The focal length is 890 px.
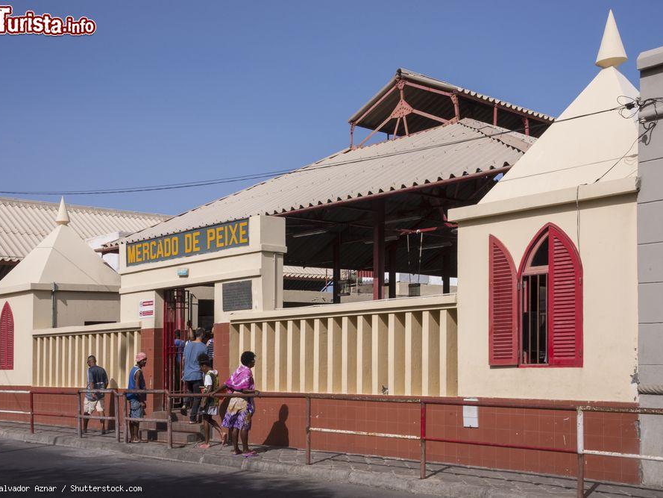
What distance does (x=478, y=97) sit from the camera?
20048 millimetres

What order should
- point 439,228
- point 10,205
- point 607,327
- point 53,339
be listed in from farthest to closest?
1. point 10,205
2. point 53,339
3. point 439,228
4. point 607,327

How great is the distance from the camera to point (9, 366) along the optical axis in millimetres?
22216

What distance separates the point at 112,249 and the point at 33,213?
15218 mm

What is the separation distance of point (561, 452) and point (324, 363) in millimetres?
5675

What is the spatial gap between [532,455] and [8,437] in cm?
1115

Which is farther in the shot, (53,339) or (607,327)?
(53,339)

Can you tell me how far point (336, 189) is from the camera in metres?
16.6

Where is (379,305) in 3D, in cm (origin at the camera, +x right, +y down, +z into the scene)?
(73, 86, 1346)

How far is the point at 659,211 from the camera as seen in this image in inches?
401

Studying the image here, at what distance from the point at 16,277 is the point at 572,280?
15915mm

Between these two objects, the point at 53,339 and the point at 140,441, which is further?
the point at 53,339

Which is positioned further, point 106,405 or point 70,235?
point 70,235

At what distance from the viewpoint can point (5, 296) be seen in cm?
2231

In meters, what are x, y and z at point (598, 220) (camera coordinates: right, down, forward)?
(3.24, -0.34, 10.83)

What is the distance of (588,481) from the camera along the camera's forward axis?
1031 cm

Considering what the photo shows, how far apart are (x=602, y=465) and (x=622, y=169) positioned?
3.57 m

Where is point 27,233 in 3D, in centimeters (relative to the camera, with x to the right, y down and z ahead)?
(-1105, -57, 3212)

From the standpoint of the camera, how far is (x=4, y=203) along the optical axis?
3449 cm

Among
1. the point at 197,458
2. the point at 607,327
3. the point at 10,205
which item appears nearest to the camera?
the point at 607,327

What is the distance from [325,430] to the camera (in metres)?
11.8

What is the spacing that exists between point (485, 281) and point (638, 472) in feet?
10.3

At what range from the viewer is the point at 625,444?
10.2 meters
